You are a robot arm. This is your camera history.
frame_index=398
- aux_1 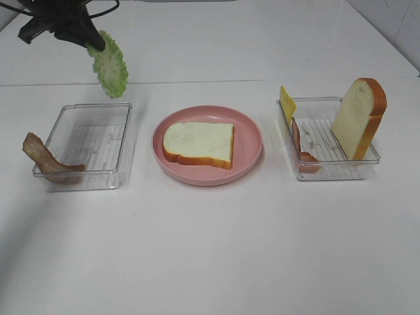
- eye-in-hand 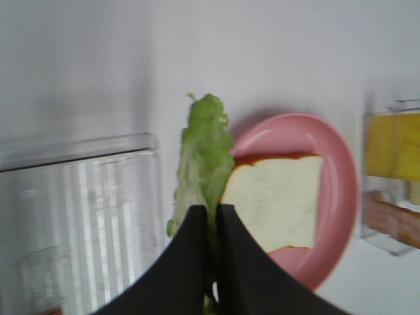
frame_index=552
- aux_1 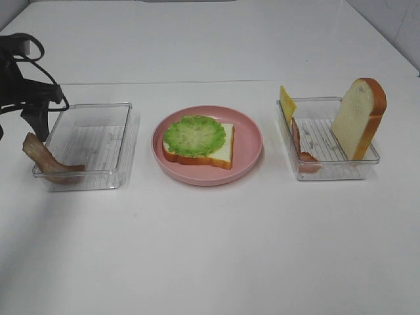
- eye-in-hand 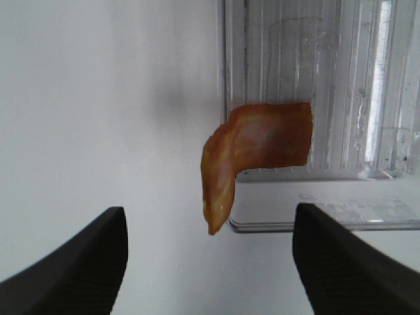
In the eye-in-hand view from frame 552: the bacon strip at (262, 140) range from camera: 0.211 m
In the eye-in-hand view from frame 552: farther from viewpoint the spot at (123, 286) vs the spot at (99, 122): the spot at (123, 286)
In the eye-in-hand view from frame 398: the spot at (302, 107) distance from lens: 0.386 m
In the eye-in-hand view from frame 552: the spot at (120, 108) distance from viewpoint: 0.212 m
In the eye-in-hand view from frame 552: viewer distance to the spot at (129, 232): 0.235 m
